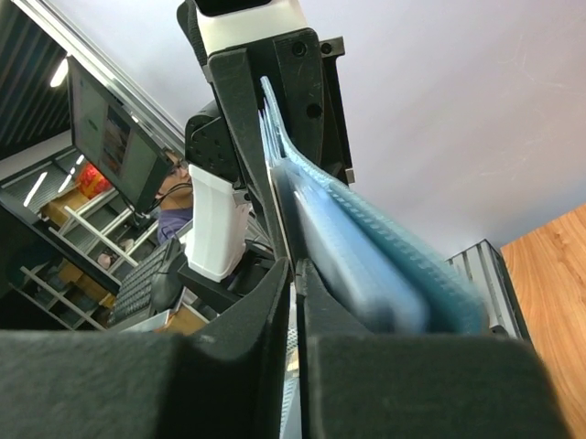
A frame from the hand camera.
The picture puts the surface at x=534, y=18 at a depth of 20.4 inches.
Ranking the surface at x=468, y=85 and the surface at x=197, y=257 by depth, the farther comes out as the surface at x=468, y=85.
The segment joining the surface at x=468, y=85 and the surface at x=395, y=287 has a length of 22.6 inches.
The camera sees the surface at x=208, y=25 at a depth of 8.3 inches.
